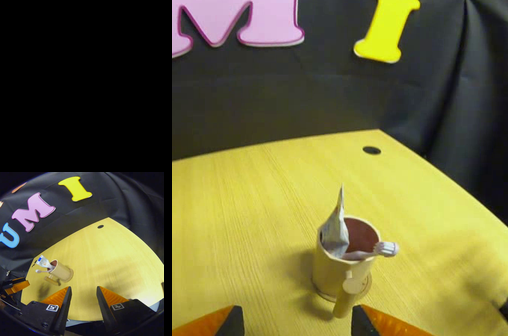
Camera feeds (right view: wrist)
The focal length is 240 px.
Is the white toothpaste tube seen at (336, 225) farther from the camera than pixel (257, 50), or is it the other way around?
pixel (257, 50)

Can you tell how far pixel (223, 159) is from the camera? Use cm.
around 54.9 cm

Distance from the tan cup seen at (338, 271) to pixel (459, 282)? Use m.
around 0.245 m

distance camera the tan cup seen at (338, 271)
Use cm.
around 23.1 cm

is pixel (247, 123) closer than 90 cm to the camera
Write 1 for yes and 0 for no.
1

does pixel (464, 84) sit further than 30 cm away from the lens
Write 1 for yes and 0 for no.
1

